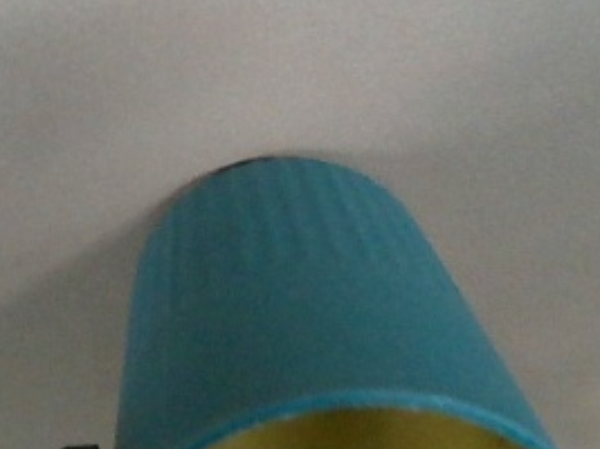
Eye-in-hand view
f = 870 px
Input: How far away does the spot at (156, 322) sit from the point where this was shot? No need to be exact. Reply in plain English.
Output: Close to 16 centimeters.
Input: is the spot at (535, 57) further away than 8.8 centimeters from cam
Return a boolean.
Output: True
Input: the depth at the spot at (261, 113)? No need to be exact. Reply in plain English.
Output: It's 20 centimeters away.
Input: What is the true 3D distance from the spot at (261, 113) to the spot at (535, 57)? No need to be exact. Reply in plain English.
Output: About 6 centimeters.
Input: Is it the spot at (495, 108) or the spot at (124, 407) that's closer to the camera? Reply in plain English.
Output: The spot at (124, 407) is closer.
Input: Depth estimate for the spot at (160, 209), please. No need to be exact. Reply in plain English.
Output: Around 21 centimeters.
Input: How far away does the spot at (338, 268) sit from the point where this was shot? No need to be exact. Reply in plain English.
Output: 16 centimeters from the camera.
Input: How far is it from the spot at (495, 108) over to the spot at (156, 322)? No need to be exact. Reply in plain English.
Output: Best guess: 10 centimeters.
